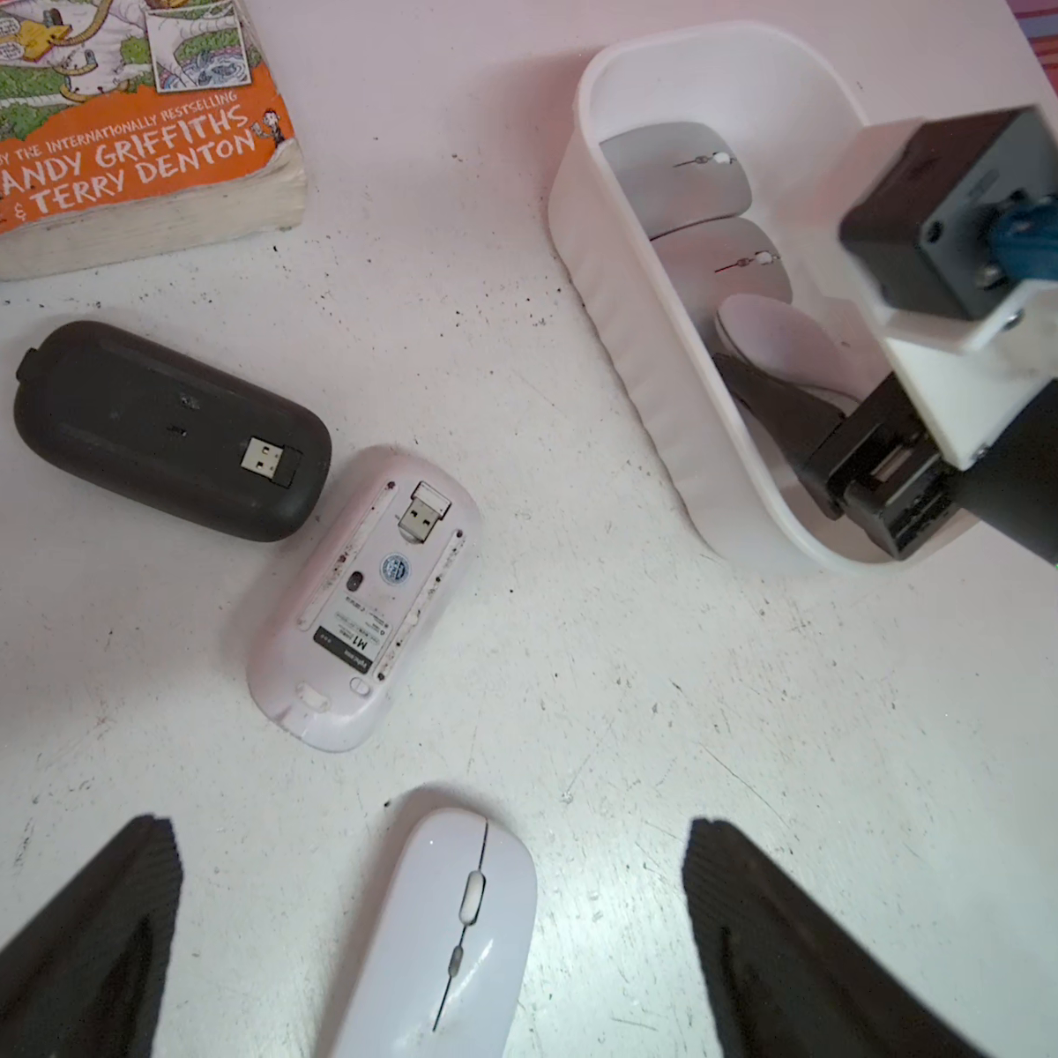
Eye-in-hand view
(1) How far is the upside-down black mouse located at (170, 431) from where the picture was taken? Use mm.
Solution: 219 mm
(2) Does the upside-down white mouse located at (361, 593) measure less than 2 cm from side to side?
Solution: no
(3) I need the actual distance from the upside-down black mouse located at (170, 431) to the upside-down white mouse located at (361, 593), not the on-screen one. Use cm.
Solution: 9.0 cm
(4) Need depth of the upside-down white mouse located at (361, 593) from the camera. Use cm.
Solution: 22.2 cm
